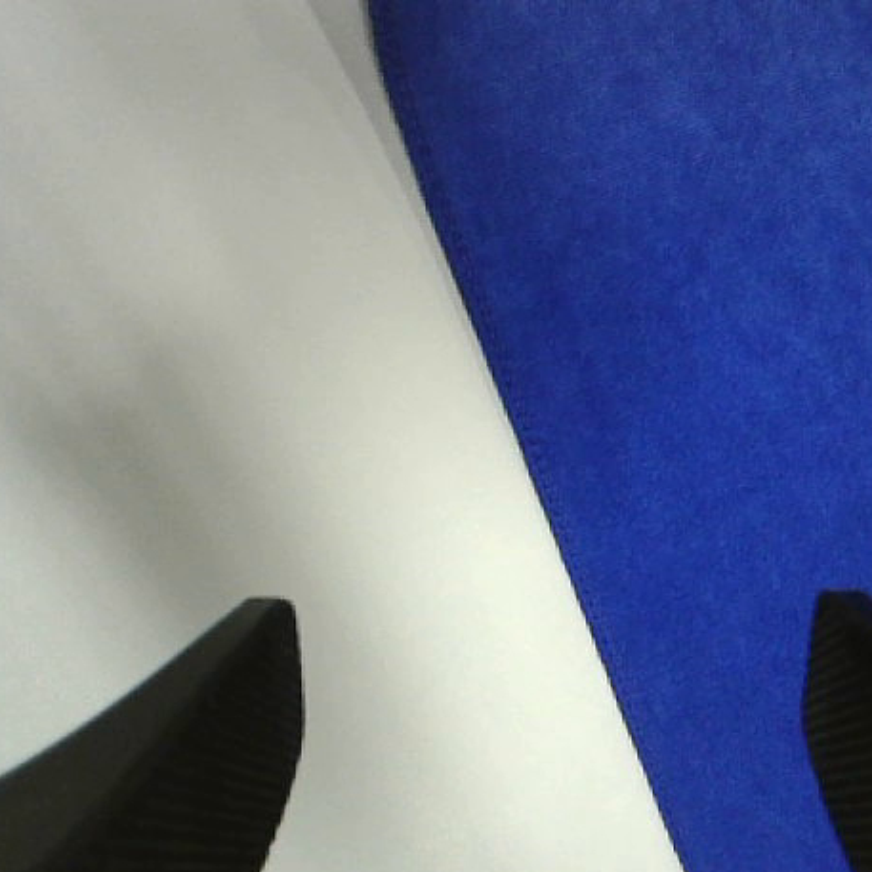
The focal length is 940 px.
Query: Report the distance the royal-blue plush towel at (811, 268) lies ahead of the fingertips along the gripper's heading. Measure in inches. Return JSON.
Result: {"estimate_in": 6}
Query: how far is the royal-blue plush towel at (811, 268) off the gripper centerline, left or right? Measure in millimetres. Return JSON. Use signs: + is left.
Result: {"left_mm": -76}
